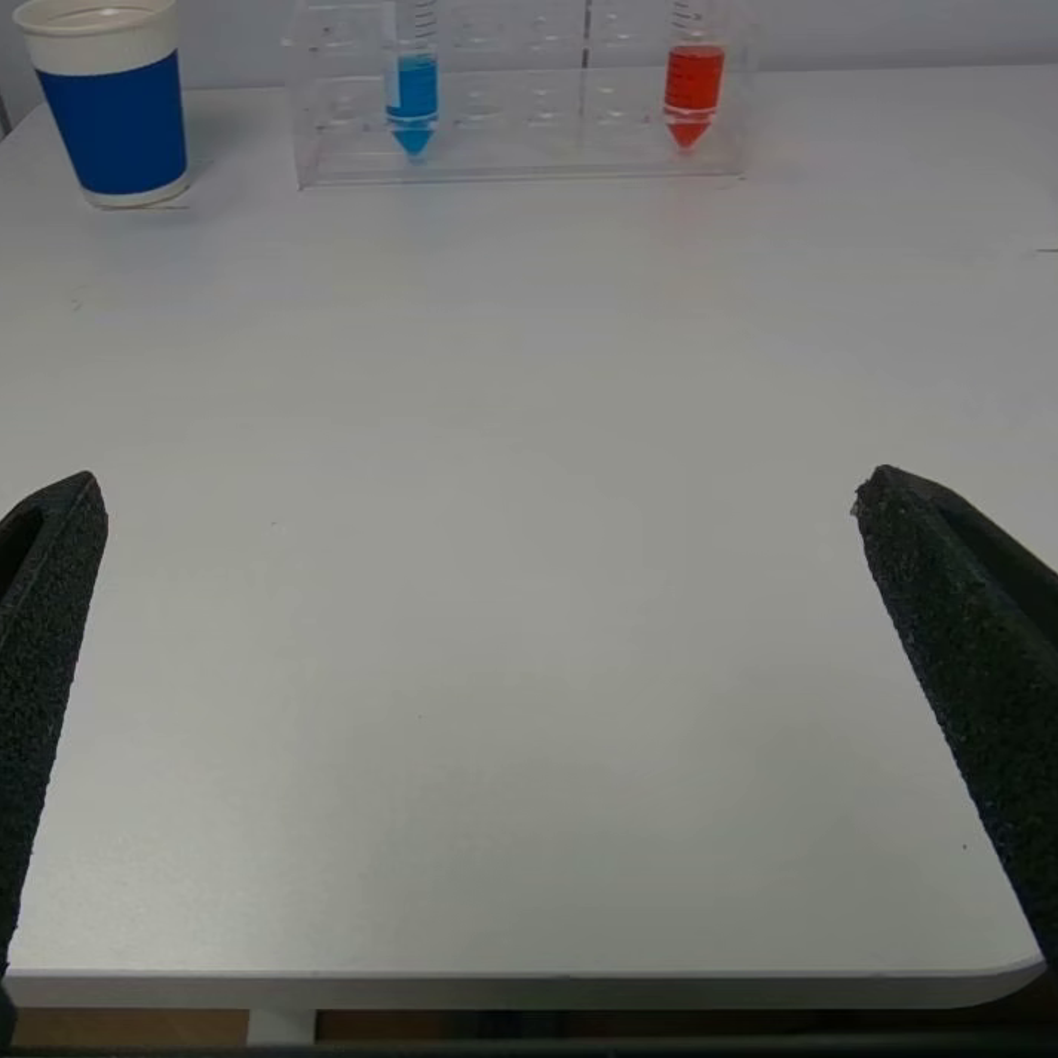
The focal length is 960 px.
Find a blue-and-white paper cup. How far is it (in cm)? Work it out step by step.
Position in the image: (120, 49)
Edge pixels: (51, 105), (182, 96)
Size in pixels = sqrt((182 - 51)^2 + (105 - 96)^2) = 131 px
True size ≈ 6.4 cm
Depth = focal length * true size / size in pixels = 960 * 6.4 / 131 = 46.9 cm
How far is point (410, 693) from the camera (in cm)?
26.2
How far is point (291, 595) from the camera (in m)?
0.291
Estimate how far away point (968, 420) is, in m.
0.340
